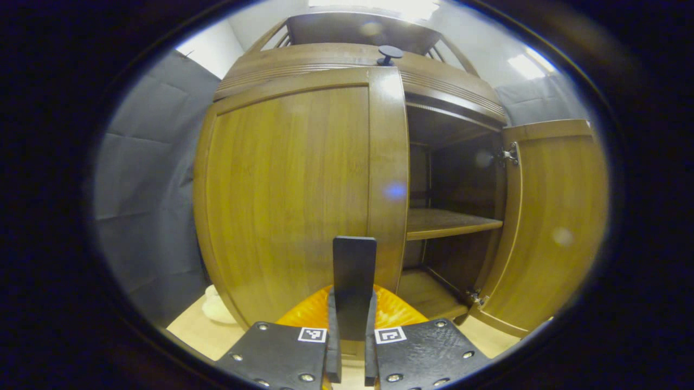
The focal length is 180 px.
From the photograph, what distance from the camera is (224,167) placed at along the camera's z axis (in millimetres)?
165

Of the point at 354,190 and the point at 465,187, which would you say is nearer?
the point at 354,190

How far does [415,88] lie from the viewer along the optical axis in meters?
0.20

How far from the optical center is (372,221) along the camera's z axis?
0.15 metres

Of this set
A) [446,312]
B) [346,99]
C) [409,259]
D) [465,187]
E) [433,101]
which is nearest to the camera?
[346,99]

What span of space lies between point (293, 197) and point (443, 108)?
0.30 meters

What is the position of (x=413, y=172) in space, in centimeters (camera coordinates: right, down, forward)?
(22.8, -9.8, 54.8)

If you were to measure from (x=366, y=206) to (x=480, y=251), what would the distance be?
1.295ft

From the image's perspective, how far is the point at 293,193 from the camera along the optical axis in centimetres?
15.9

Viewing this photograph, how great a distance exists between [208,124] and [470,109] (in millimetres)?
423

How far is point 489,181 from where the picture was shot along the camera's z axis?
30.9 centimetres

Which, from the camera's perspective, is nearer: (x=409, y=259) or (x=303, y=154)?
(x=303, y=154)

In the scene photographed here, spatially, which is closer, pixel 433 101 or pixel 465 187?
pixel 433 101

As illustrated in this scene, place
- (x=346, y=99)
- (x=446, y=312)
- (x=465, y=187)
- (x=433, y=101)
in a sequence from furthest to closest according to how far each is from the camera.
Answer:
(x=465, y=187), (x=446, y=312), (x=433, y=101), (x=346, y=99)

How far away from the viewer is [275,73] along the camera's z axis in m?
0.18

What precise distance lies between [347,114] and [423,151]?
49.0cm

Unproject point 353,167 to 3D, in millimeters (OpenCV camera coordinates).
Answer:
(6, -30, 150)

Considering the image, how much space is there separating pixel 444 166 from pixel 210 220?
61.0 cm

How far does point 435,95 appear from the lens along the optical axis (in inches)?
8.10

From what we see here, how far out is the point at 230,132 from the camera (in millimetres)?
161

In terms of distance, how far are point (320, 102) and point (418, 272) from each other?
2.211 ft

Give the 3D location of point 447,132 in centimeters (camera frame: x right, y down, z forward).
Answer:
(25.1, -18.5, 34.8)

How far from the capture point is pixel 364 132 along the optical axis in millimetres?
146
